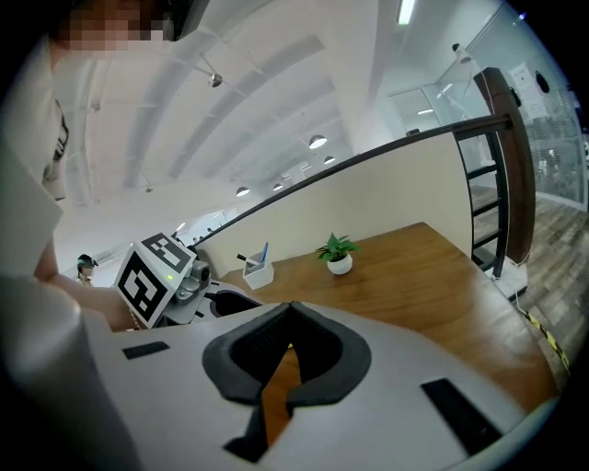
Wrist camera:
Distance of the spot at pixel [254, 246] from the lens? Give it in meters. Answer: 0.69 m
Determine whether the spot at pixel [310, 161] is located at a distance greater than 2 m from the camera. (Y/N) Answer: Y
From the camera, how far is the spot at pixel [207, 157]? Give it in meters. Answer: 3.58 m
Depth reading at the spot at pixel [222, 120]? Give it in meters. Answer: 2.64 m
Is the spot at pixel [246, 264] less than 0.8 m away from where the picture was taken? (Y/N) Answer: Y
